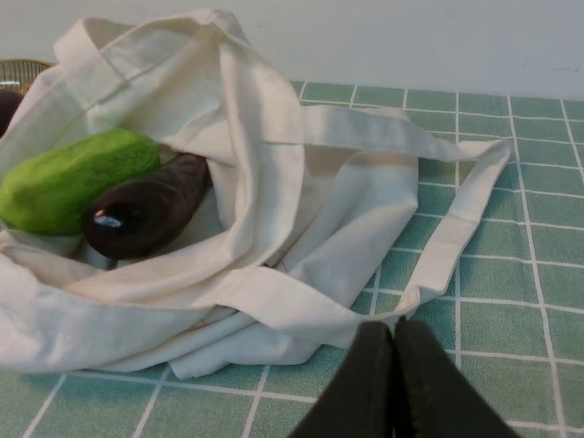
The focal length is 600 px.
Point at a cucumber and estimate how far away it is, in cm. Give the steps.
Position in the image: (51, 187)
Opposite edges: (0, 215), (159, 157)
Size in the image = sqrt((159 - 0)^2 + (215 - 157)^2) = 169 px
Real size ≈ 9.0 cm
Depth = focal length * real size / size in the image = 600 * 9.0 / 169 = 32.0 cm
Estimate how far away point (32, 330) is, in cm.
26.5
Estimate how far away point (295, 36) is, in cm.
54.9
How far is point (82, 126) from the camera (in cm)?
35.9
